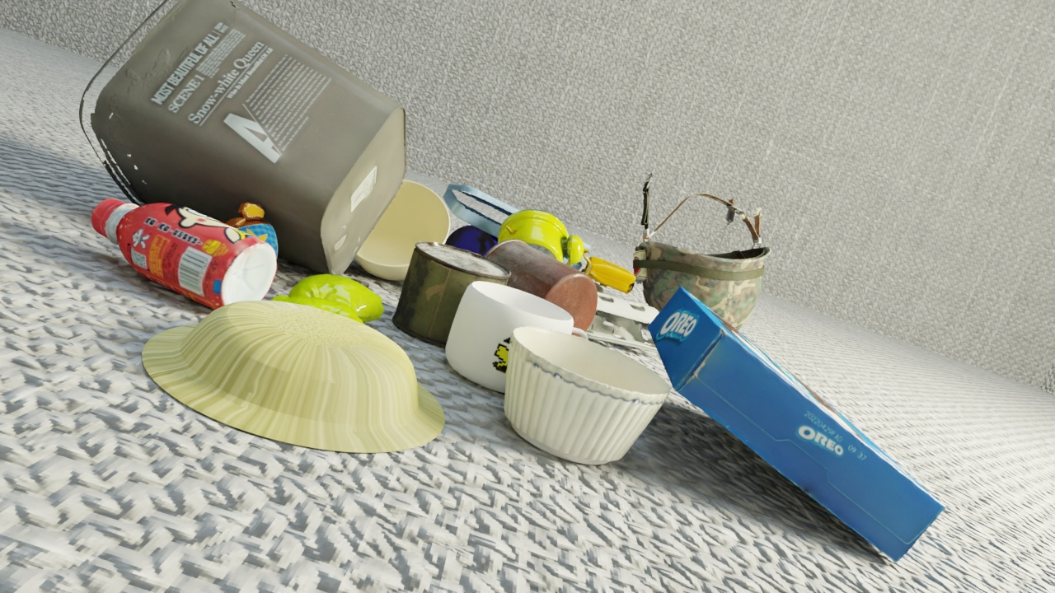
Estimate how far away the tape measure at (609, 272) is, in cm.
98.1
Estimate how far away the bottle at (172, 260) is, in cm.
55.8
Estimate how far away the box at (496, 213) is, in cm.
94.3
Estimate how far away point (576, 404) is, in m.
0.49
